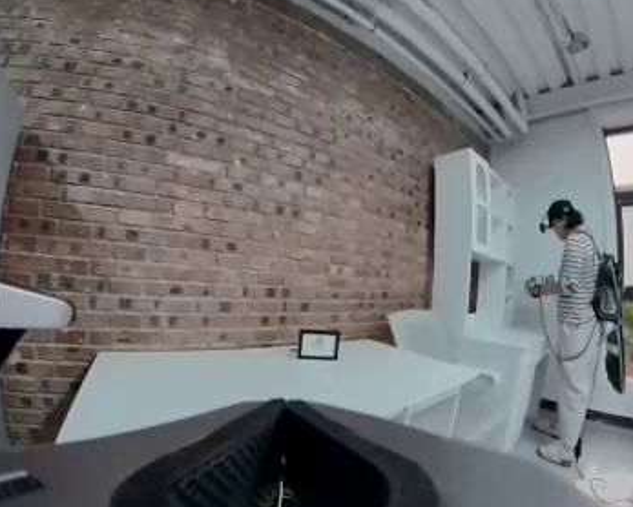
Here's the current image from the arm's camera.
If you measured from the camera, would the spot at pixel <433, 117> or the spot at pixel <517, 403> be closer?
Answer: The spot at pixel <517, 403>
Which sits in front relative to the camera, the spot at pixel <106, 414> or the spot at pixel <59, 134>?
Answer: The spot at pixel <106, 414>
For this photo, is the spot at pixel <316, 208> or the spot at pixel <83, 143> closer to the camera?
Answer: The spot at pixel <83, 143>
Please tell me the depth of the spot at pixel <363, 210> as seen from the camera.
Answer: Approx. 1.42 m
